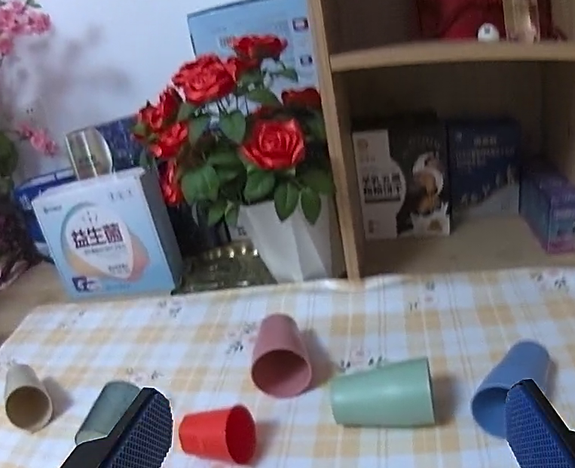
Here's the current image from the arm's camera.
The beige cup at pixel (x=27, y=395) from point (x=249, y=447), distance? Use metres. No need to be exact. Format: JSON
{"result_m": 0.36}
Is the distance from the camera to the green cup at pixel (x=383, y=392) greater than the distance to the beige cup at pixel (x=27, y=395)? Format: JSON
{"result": false}
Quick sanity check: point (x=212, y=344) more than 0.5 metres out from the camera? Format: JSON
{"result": true}
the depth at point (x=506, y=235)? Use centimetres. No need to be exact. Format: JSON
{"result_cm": 83}
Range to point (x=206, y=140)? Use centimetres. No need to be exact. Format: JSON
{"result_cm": 60}
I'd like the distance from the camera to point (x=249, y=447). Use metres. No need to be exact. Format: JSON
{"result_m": 0.46}
